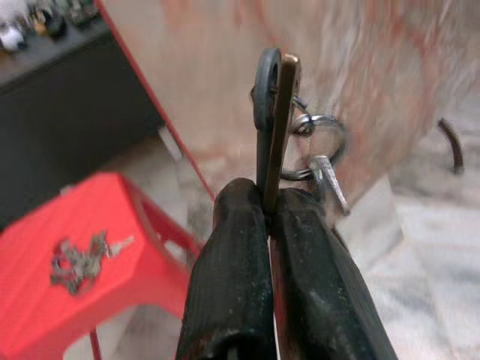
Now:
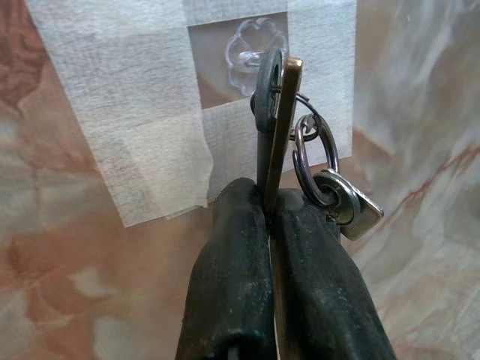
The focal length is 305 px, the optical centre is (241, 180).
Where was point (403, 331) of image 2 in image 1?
[383, 20]
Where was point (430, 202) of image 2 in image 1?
out of view
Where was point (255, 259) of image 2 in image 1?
on the gripper
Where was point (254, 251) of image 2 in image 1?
on the gripper
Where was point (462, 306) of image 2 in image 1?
[432, 23]
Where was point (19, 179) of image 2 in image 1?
out of view
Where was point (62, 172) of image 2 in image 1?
out of view
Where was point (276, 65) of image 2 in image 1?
on the gripper
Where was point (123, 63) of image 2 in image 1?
out of view
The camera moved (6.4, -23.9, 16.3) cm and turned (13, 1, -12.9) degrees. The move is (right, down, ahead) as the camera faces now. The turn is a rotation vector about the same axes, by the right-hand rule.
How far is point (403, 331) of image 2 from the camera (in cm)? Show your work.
Same point in image 1: (383, 20)
Lens distortion: small
Without the rotation = (383, 20) rotated by (-13, -1, 12.9) degrees = (388, 132)
Disparity in y = 132 − 331 = -199 px
Pixels from centre = 132 − 180 = -48 px
Depth = (focal length × move down − pixels from centre × move ahead) ÷ disparity = (305 × (-23.9) − (-48) × 16.3) ÷ (-199) = (-7289.5 − (-782.4)) ÷ (-199) = -6507.1 ÷ (-199) = 32.7 cm
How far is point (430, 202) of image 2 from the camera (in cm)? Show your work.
Same point in image 1: out of view, so can't triangulate
Depth by eye ≈ 22.1 cm
